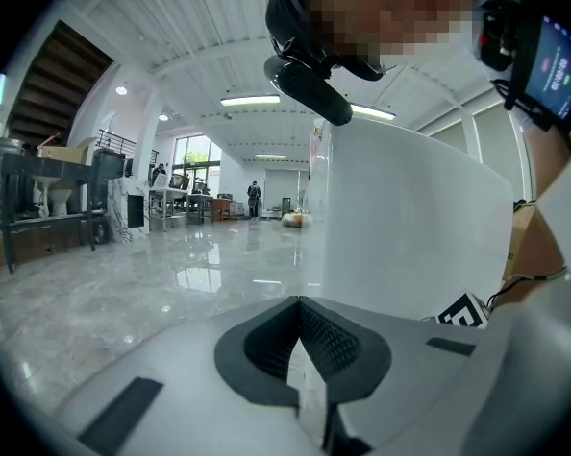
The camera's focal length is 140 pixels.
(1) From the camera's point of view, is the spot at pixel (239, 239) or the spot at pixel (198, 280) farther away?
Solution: the spot at pixel (239, 239)
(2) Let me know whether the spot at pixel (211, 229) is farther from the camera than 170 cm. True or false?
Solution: true
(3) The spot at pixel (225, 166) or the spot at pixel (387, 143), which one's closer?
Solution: the spot at pixel (387, 143)
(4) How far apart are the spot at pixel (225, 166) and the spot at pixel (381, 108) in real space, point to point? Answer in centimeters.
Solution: about 554 cm
